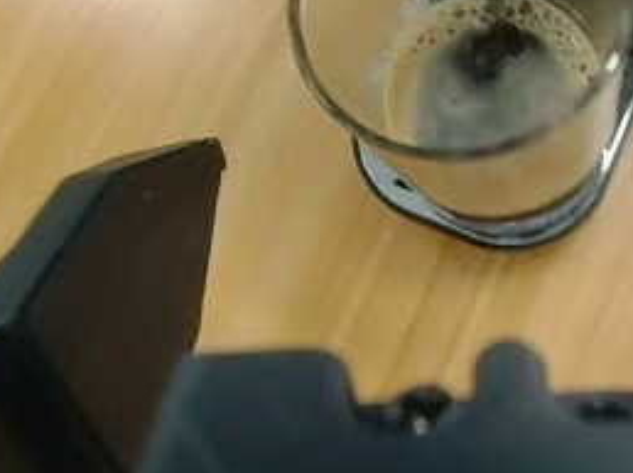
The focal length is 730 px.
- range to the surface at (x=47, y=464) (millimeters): 91
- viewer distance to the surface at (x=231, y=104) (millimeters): 281
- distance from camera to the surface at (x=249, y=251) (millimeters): 265
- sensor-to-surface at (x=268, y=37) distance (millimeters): 282
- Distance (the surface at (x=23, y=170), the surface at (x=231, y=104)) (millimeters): 82
